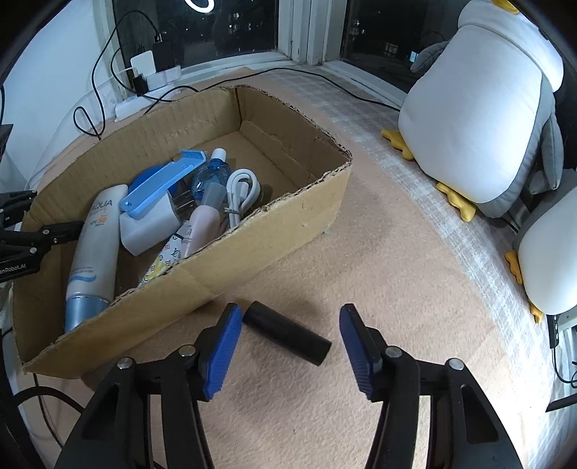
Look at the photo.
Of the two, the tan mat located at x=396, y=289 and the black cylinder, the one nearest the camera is the black cylinder.
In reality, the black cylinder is 0.016m wide.
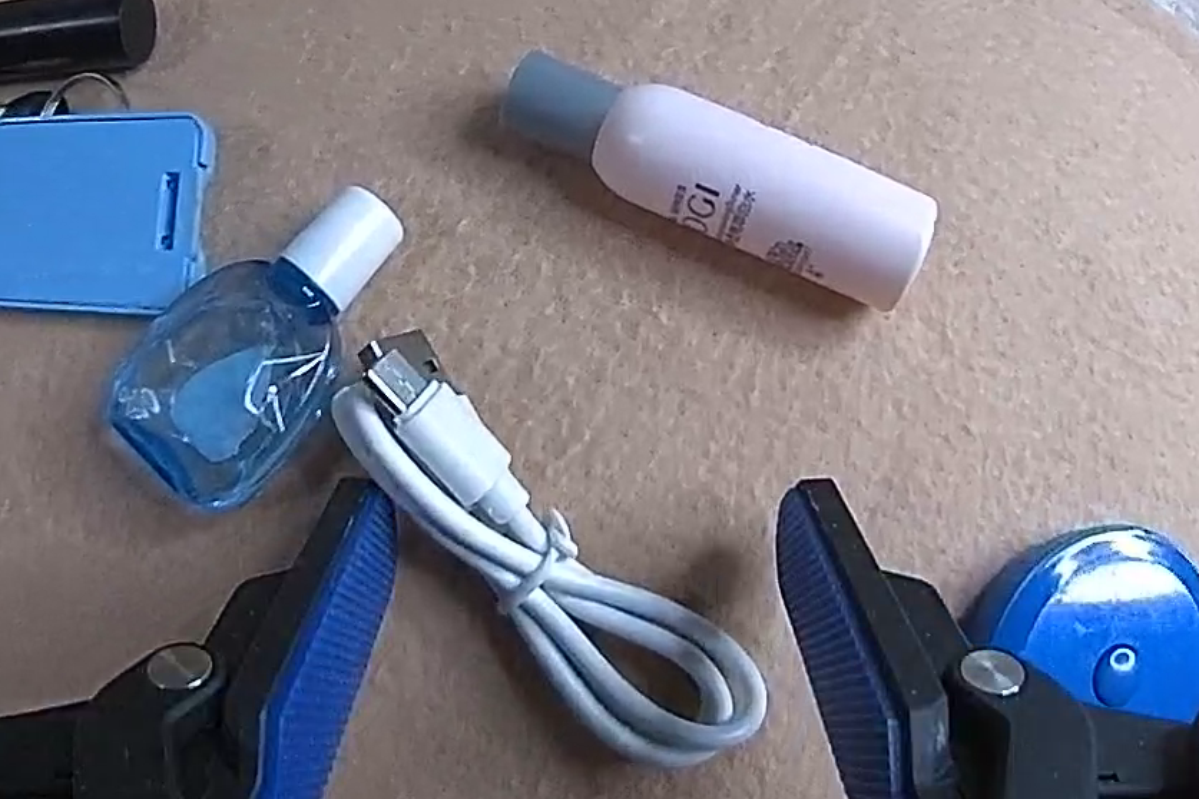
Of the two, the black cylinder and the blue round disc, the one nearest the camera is the blue round disc.
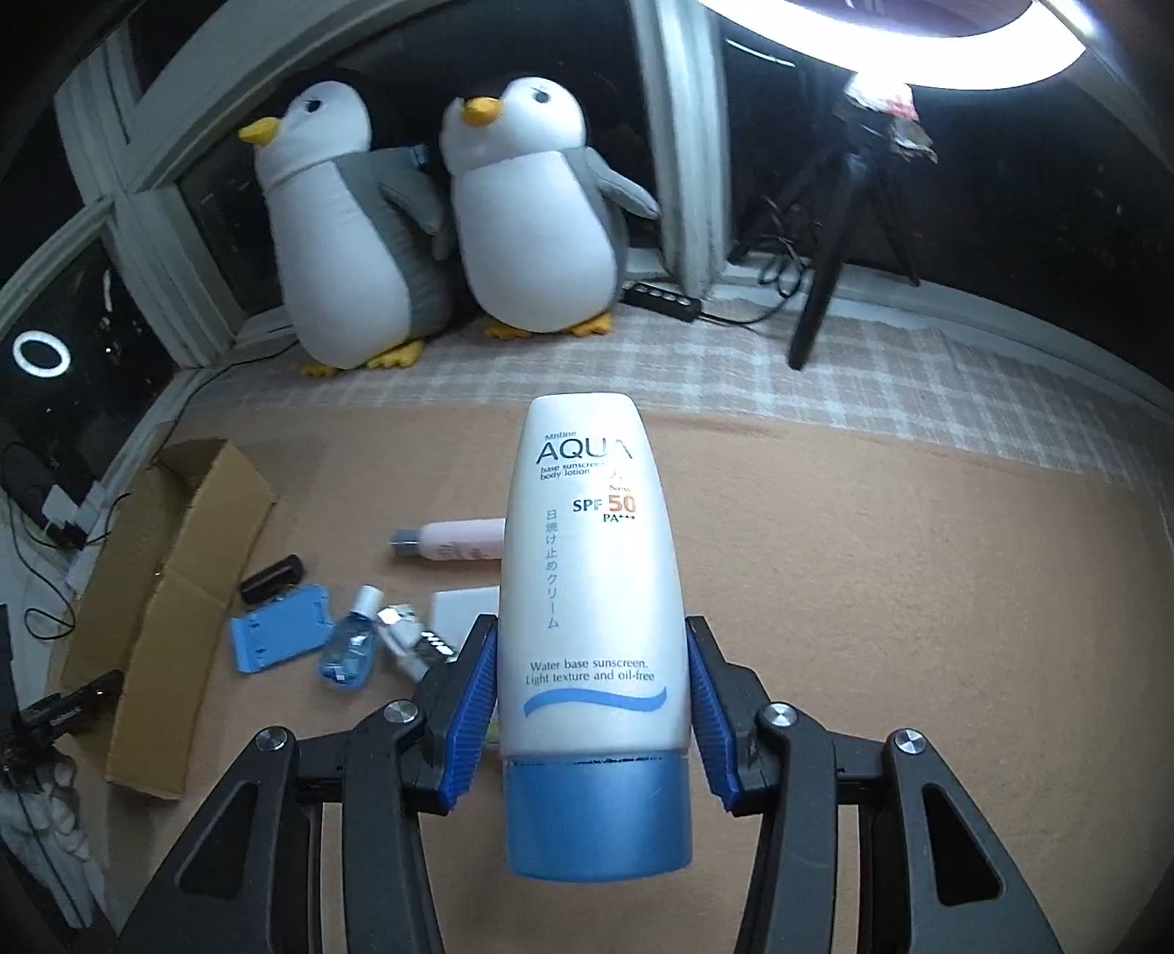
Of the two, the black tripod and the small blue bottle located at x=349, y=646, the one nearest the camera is the small blue bottle.
